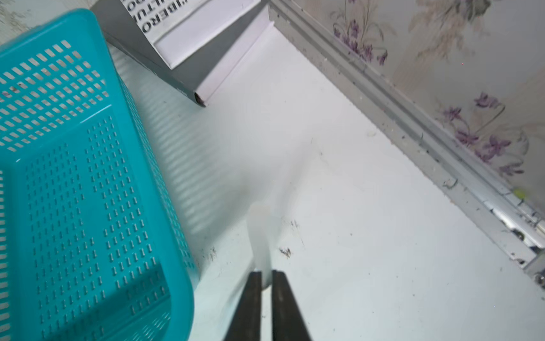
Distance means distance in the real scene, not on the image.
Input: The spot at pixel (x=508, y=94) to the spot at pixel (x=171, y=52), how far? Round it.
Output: I'd say 39 centimetres.
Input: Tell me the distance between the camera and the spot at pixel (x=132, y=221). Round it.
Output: The depth is 25 centimetres.
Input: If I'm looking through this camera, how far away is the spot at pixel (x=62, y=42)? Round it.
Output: Roughly 25 centimetres from the viewpoint.
